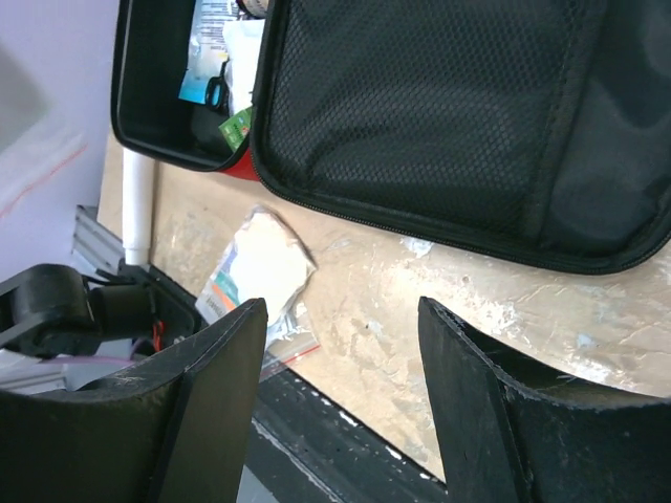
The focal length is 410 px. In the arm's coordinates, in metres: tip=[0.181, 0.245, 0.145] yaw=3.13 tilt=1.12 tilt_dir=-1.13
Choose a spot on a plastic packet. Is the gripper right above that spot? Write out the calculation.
Plastic packet: pixel (266, 264)
Spot straight below the gripper: (485, 298)
Error right in the picture ≈ -0.181 m
Error up in the picture ≈ 0.026 m
Picture right, in the arm's axes = (cos(yaw), sin(yaw)) = (cos(3.13), sin(3.13)) = (-1.000, 0.012)
Picture up, in the arm's axes = (-sin(yaw), cos(yaw)) = (-0.012, -1.000)
Move = error right * picture right + error up * picture up = -0.181 * (-1.000, 0.012) + 0.026 * (-0.012, -1.000) = (0.181, -0.028) m
Goal = tip + move = (0.181, 0.245) + (0.181, -0.028) = (0.362, 0.217) m
Distance to move = sqrt(0.181^2 + (-0.028)^2) = 0.183 m
Lined up (within 0.02 m)? 0.183 >= 0.02, so no
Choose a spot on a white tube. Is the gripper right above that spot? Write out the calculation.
White tube: pixel (138, 167)
Spot straight below the gripper: (485, 298)
Error right in the picture ≈ -0.392 m
Error up in the picture ≈ 0.146 m
Picture right, in the arm's axes = (cos(yaw), sin(yaw)) = (cos(3.13), sin(3.13)) = (-1.000, 0.012)
Picture up, in the arm's axes = (-sin(yaw), cos(yaw)) = (-0.012, -1.000)
Move = error right * picture right + error up * picture up = -0.392 * (-1.000, 0.012) + 0.146 * (-0.012, -1.000) = (0.390, -0.151) m
Goal = tip + move = (0.181, 0.245) + (0.390, -0.151) = (0.571, 0.094) m
Distance to move = sqrt(0.390^2 + (-0.151)^2) = 0.418 m
Lined up (within 0.02 m)? 0.418 >= 0.02, so no
